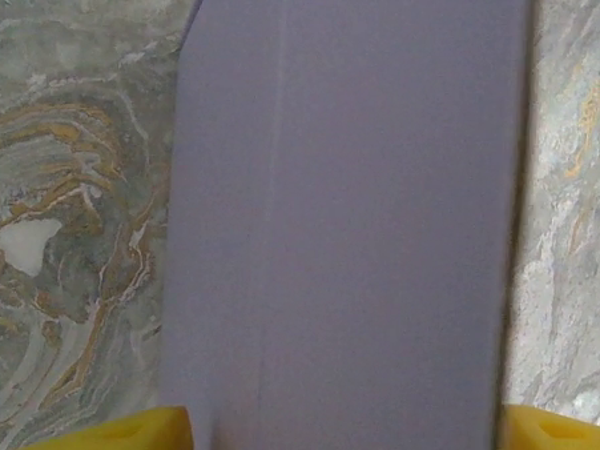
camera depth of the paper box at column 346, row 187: 0.07 metres
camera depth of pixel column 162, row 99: 0.20 metres
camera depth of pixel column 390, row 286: 0.06 metres
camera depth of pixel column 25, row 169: 0.19 metres
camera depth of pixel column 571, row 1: 0.25 metres
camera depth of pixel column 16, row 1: 0.19 metres
